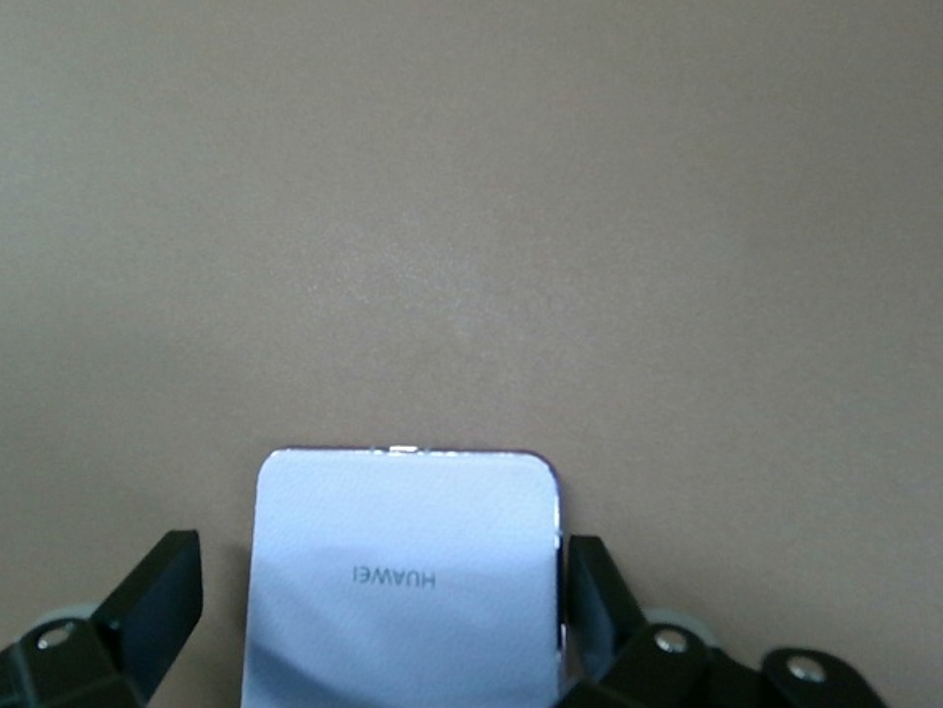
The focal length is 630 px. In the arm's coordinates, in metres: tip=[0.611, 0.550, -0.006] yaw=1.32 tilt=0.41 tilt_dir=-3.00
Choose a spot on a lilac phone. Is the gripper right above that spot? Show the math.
Lilac phone: at (405, 581)
Going straight down, the gripper lands at: (390, 550)
Offset right in the picture ~ 0.007 m
Offset up in the picture ~ -0.007 m
Picture right, in the arm's axes = (cos(yaw), sin(yaw)) = (cos(1.32), sin(1.32)) = (0.248, 0.969)
Picture up, in the arm's axes = (-sin(yaw), cos(yaw)) = (-0.969, 0.248)
Move = offset right * picture right + offset up * picture up = 0.007 * (0.248, 0.969) + (-0.007) * (-0.969, 0.248) = (0.009, 0.005) m
New position = tip + move = (0.611, 0.550) + (0.009, 0.005) = (0.620, 0.555) m
Length of the move = sqrt(0.009**2 + 0.005**2) = 0.010 m
Lined up (within 0.02 m)? 0.010 < 0.02, so yes
